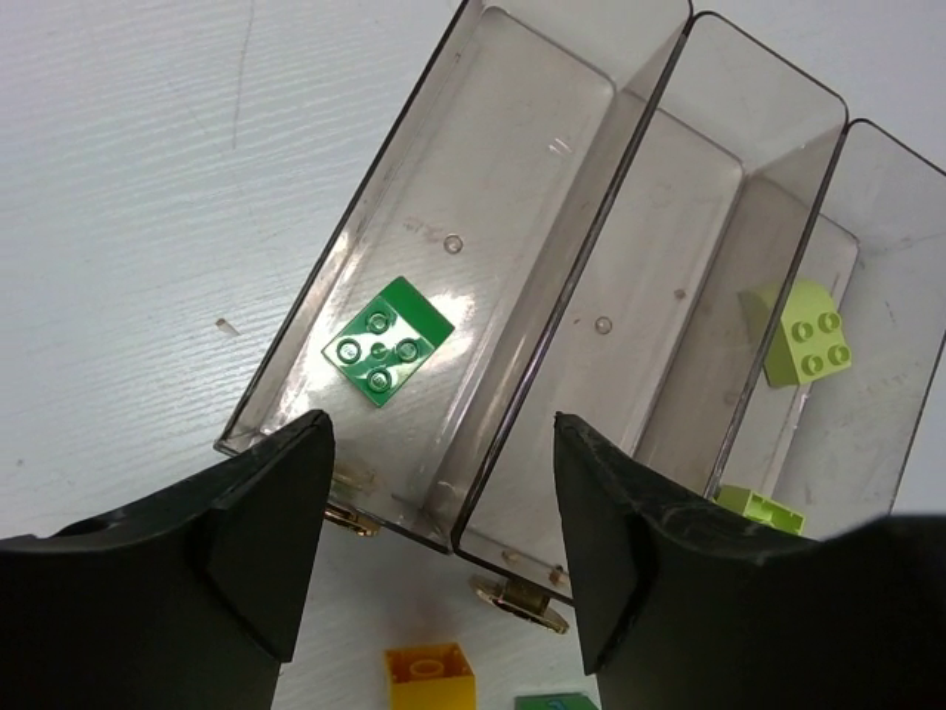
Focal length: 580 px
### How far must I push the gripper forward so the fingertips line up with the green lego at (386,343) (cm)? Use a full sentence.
Along the gripper's pointing direction, the green lego at (386,343) lies ahead of the fingertips by 6.5 centimeters.

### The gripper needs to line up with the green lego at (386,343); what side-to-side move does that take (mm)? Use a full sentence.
Relative to the jaws, the side-to-side position of the green lego at (386,343) is 24 millimeters to the left.

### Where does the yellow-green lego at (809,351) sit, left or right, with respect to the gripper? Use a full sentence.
The lateral correction needed for the yellow-green lego at (809,351) is to the right.

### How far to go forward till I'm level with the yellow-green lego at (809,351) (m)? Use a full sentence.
The along-axis distance from the fingertips to the yellow-green lego at (809,351) works out to 0.093 meters.

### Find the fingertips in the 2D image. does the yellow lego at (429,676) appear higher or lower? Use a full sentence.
The yellow lego at (429,676) is lower in the 2D image.

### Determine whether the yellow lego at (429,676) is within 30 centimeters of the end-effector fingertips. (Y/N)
Y

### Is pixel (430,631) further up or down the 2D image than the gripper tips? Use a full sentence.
In the 2D image, pixel (430,631) appears further down.

